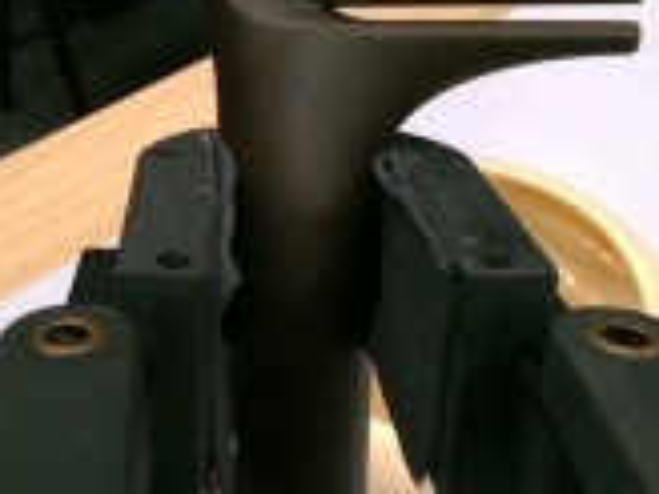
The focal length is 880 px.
The spot at pixel x=540, y=42 and the comb seen at x=331, y=66: distance?
[A] 0.3 inches
[B] 0.9 inches
[C] 1.6 inches
[D] 0.5 inches
[B]
Compute the depth of the spot at pixel x=540, y=42 in camera coordinates.
[A] 6.6 inches
[B] 18.5 inches
[C] 3.9 inches
[D] 11.1 inches
[C]
What's the camera's distance to the comb seen at x=331, y=66?
[A] 0.8 inches
[B] 8.4 inches
[C] 3.9 inches
[D] 1.8 inches
[C]
I'd like the distance from the camera to the spot at pixel x=62, y=291.
[A] 21.9 inches
[B] 37.9 inches
[C] 12.7 inches
[D] 65.6 inches
[C]
Depth to the spot at pixel x=299, y=46, please.
[A] 3.8 inches
[B] 12.8 inches
[C] 7.0 inches
[A]
